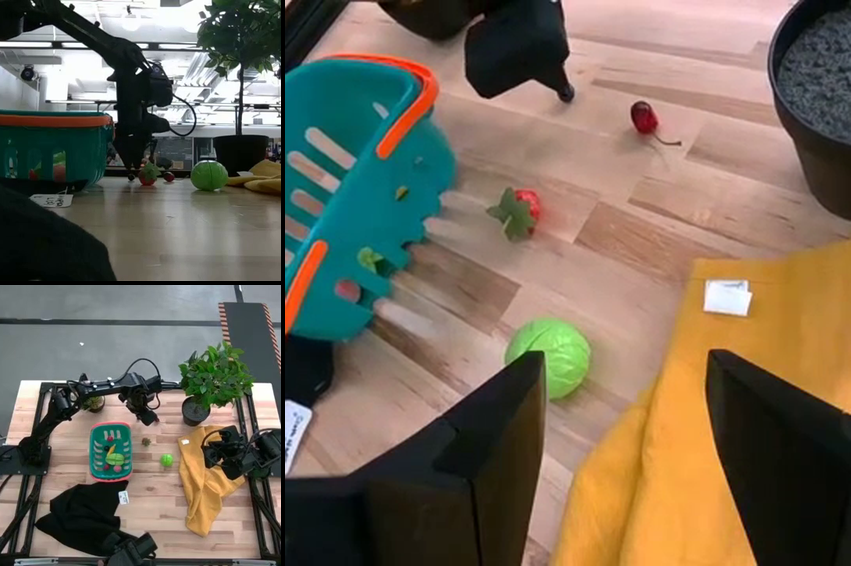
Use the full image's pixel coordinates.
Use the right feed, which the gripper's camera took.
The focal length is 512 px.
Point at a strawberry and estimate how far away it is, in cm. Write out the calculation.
Pixel: (519, 208)
Edges: (504, 192), (532, 230)
Size in the image = √((532 - 504)² + (230 - 192)²) = 47 px
Actual size ≈ 3.4 cm
Distance = focal length · actual size / size in the image = 512 · 3.4 / 47 = 37.0 cm
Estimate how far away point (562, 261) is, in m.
0.37
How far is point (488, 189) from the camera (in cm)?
42.5
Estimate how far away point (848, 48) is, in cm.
26.3
